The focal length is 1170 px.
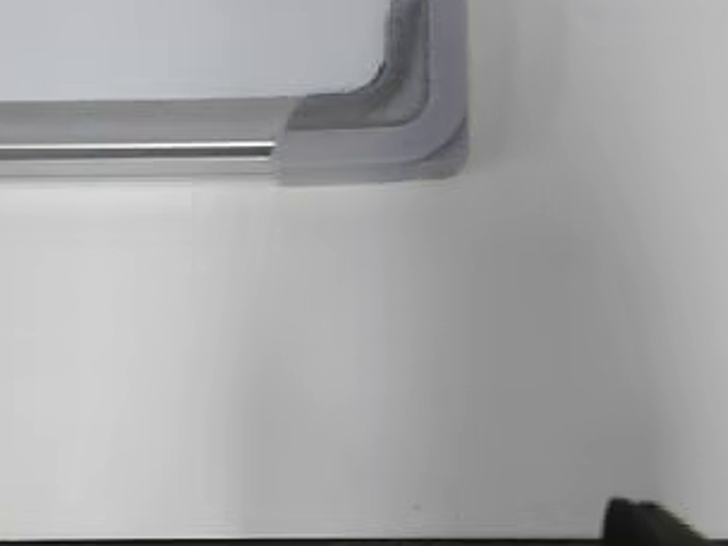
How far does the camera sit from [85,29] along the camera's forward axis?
1.010 ft

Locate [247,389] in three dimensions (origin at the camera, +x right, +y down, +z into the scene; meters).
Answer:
(-0.029, 0.029, 0.293)

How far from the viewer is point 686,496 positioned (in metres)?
0.287

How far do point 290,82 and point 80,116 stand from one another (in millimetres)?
55

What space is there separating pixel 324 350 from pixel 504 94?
0.262 feet

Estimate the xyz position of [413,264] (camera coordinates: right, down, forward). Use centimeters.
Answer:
(1.2, -0.2, 29.8)

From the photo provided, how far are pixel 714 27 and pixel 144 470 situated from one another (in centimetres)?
18.1

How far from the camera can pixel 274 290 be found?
298 millimetres

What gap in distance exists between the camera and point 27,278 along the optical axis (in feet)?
0.982

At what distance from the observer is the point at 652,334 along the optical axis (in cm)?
29.4

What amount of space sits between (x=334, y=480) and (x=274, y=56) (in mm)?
109

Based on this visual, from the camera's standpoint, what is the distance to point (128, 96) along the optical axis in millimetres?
303

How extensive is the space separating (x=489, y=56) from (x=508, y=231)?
46 mm

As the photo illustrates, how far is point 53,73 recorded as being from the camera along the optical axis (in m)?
0.306

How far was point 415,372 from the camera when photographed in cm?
29.3

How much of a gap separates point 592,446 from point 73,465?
5.09 inches

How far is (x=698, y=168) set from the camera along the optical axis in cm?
30.1

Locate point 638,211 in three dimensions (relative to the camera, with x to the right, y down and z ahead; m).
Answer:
(0.068, -0.015, 0.299)
